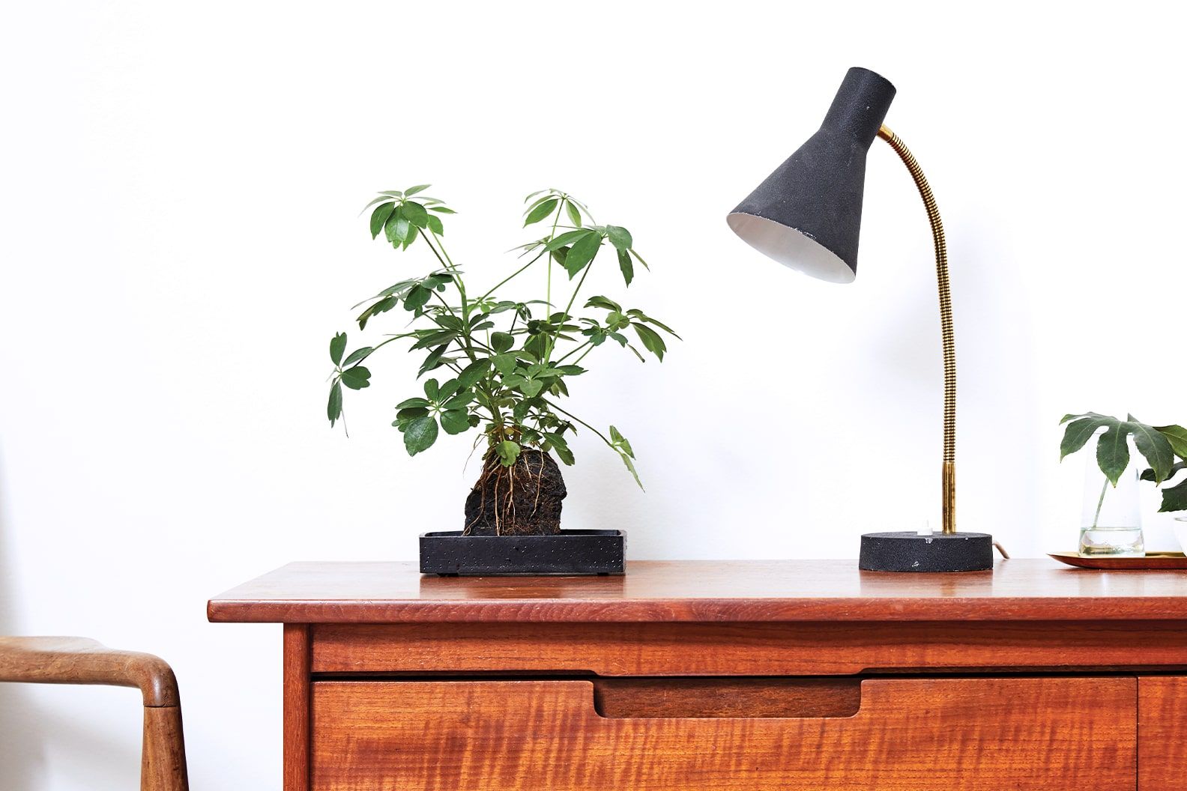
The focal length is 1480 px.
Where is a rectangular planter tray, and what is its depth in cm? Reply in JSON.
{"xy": [522, 554], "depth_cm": 124.2}
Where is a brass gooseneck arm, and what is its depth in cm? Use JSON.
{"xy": [943, 317], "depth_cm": 134.6}
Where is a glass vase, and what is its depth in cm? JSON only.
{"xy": [1111, 514], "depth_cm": 132.0}
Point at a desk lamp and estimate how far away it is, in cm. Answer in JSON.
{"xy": [826, 253], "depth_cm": 131.6}
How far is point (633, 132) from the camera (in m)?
1.52
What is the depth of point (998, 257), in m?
1.51
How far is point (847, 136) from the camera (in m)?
1.26
